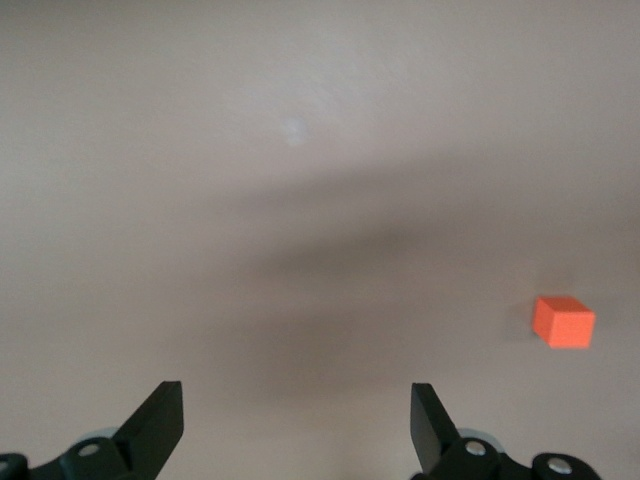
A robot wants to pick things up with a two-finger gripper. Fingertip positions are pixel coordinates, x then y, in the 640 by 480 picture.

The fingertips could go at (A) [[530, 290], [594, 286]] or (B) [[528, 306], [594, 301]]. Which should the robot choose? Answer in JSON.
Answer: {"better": "B", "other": "misses"}

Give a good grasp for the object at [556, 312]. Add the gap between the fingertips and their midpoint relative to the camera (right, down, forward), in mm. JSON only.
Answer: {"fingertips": [[542, 343], [581, 293]], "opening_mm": 84, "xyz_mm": [317, 100, 512]}

